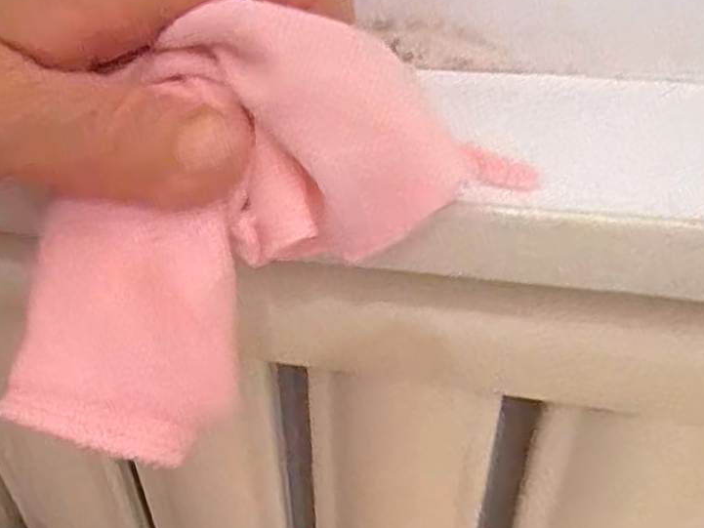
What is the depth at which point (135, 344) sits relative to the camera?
146mm

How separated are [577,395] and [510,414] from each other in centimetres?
5.0

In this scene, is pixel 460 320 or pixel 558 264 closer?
pixel 558 264

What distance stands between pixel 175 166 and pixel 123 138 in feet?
0.04

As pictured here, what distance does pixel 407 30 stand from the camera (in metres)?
0.21

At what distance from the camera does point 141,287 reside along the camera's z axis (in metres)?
0.15

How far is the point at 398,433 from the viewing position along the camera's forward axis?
10.18 inches

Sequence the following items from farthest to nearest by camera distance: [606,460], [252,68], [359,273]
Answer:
[606,460], [359,273], [252,68]

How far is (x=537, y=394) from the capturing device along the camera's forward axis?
21.7 centimetres

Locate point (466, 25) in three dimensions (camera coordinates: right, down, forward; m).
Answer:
(0.034, -0.072, 0.212)

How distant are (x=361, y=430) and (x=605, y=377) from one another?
94mm

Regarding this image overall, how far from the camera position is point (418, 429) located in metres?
0.26

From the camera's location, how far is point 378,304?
202 millimetres

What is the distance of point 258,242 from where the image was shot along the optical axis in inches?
5.87

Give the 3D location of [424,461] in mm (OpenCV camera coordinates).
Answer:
(27, 76, 270)

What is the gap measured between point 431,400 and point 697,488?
0.10 meters

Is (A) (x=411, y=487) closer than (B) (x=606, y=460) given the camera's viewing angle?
No

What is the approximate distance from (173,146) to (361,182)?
3.8 centimetres

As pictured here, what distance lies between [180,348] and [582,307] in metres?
0.11

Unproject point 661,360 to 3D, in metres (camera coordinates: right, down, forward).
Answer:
(0.086, 0.027, 0.201)

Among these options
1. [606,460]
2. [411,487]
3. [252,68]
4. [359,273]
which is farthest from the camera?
[411,487]

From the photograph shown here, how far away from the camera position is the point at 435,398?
0.776ft

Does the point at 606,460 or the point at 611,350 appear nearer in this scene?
the point at 611,350
